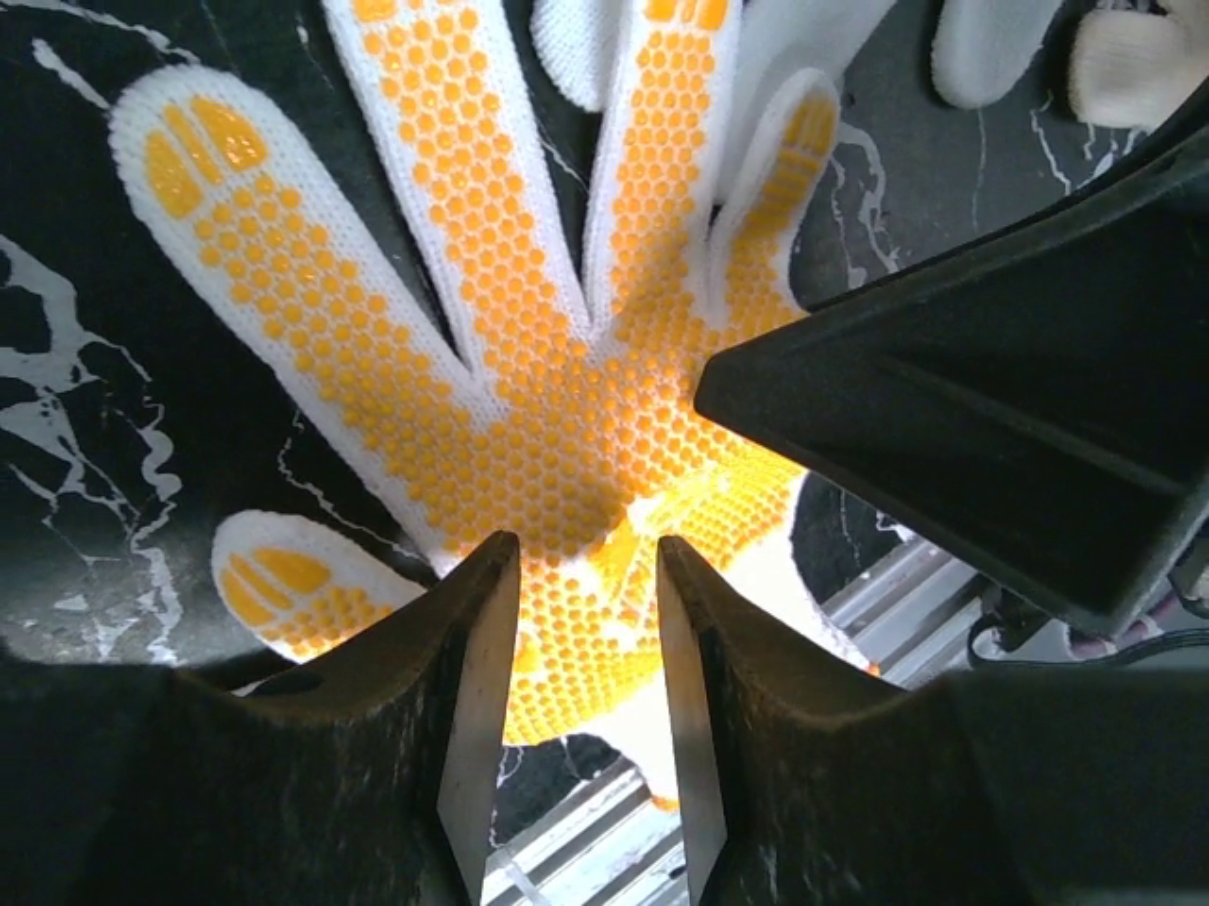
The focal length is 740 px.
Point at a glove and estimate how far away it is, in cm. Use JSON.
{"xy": [556, 433], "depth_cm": 15.8}
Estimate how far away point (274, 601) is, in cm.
13.6
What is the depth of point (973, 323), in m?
0.118
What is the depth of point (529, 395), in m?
0.155
